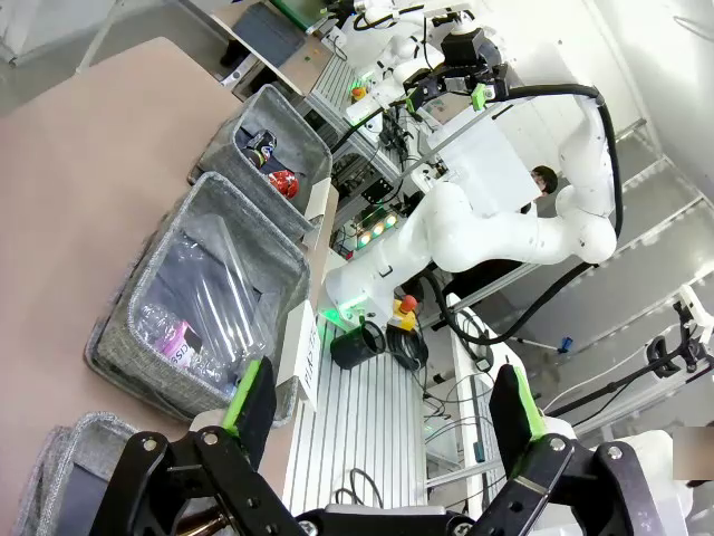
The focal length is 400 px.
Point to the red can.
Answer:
(281, 182)

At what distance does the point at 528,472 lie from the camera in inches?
3.07

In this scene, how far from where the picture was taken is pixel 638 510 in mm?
60

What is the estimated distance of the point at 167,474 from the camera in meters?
0.083

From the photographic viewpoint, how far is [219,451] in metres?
0.084

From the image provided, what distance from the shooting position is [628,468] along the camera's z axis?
7.2cm

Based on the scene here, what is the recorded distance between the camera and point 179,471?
0.275 ft

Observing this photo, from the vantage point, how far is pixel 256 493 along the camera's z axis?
7.3 centimetres

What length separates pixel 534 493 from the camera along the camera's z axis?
0.070 metres
